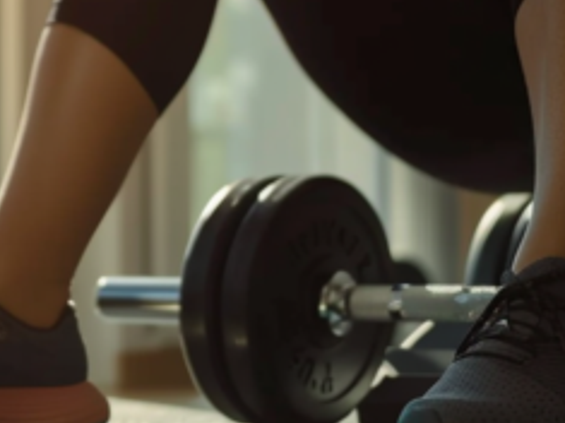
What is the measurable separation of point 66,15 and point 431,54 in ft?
0.97

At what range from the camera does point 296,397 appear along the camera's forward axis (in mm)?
1486

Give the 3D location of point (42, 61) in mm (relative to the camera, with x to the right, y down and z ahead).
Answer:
(-176, -110, 1260)

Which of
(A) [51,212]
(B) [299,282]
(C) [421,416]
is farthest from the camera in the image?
(B) [299,282]

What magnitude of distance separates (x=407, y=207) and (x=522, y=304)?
233 cm

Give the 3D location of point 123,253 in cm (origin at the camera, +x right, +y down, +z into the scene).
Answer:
(-26, 7, 286)

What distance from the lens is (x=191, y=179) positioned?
9.91ft

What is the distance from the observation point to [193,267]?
144 cm

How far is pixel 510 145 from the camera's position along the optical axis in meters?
1.43

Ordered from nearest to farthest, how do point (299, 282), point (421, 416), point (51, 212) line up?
point (421, 416)
point (51, 212)
point (299, 282)

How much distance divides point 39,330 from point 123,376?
155 cm

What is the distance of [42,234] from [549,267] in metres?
0.38

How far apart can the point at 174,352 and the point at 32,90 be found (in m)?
1.73

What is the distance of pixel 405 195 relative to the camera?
3.38 meters

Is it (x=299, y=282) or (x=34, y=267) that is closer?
(x=34, y=267)

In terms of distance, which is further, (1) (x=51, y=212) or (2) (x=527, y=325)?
(1) (x=51, y=212)

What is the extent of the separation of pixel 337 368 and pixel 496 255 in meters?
0.32

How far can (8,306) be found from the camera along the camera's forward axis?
1.24 m

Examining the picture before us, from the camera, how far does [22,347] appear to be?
1.25 meters

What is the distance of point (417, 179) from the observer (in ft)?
11.0

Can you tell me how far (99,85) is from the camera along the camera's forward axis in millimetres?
1234

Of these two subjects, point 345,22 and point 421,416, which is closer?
point 421,416

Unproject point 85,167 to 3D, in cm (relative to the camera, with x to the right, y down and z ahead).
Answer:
(-14, -3, 125)
